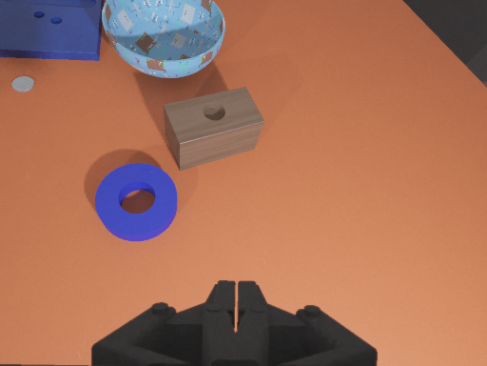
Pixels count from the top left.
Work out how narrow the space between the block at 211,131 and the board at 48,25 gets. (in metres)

0.13

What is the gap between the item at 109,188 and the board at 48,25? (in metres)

0.16

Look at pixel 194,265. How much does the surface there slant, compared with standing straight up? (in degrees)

90

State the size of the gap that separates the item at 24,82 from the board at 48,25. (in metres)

0.03

